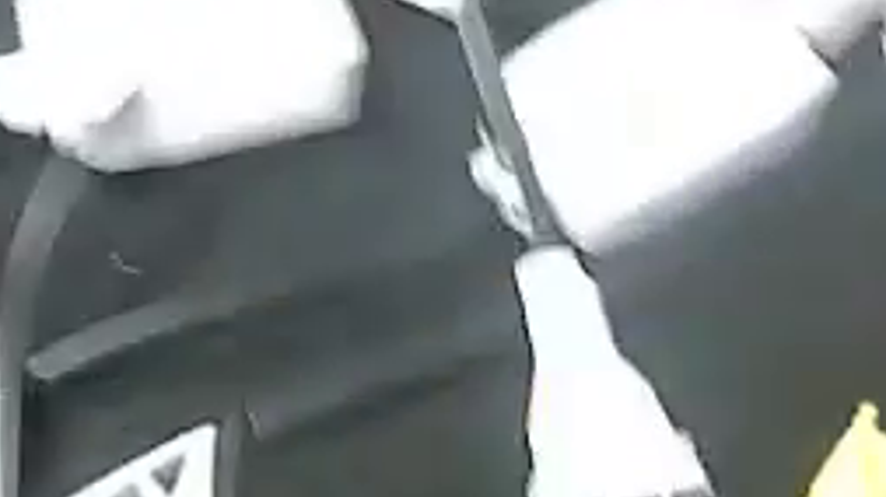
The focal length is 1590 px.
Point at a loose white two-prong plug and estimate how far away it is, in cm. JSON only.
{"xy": [604, 435], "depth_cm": 23.5}
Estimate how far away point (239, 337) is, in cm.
25.2
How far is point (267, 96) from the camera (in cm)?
26.4
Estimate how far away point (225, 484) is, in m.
0.117
